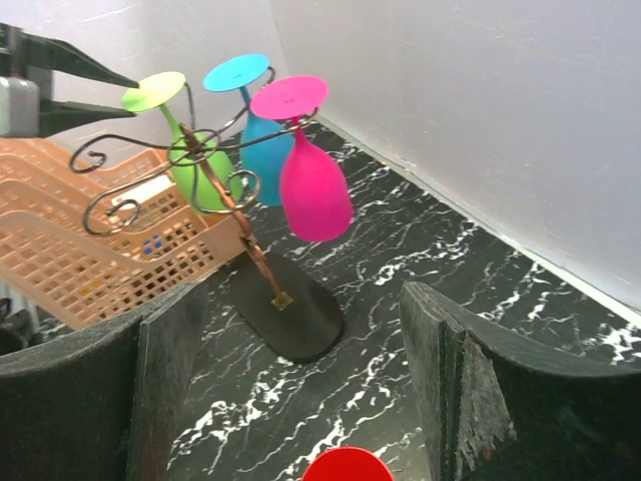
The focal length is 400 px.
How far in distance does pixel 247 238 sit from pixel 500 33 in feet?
1.336

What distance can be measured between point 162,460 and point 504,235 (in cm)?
62.9

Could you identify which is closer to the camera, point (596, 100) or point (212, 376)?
point (596, 100)

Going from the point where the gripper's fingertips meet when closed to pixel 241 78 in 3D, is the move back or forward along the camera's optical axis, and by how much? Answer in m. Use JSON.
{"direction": "forward", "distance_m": 0.266}

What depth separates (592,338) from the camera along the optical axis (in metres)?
0.509

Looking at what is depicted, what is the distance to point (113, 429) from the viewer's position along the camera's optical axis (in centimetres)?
8.5

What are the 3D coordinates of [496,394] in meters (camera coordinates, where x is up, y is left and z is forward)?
(-0.029, -0.034, 0.076)

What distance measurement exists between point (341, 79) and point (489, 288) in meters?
0.515

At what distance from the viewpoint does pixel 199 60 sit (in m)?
0.856

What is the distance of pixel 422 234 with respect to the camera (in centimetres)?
66.8

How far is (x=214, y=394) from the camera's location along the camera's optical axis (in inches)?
22.11

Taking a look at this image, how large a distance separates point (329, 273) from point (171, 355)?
21.28 inches

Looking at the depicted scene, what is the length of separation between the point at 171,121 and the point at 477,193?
48.9cm

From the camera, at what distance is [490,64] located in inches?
20.37

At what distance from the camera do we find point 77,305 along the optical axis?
0.589 meters

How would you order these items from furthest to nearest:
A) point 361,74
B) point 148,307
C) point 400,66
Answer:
point 361,74, point 400,66, point 148,307

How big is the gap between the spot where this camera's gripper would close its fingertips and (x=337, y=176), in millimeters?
301

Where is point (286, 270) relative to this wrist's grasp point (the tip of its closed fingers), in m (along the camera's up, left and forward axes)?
(-0.026, 0.049, 0.507)

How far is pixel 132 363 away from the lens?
94mm

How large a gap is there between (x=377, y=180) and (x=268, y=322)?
0.353 meters

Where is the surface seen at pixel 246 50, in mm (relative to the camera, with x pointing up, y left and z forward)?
(446, 172, 903)

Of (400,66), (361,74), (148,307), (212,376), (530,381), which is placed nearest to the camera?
(530,381)

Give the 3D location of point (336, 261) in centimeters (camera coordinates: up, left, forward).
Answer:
(-2.8, -2.5, 66.9)

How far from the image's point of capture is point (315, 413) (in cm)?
51.7

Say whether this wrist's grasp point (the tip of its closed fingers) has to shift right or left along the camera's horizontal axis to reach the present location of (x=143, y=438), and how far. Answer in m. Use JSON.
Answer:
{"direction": "left", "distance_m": 0.037}

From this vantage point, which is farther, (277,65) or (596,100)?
(277,65)
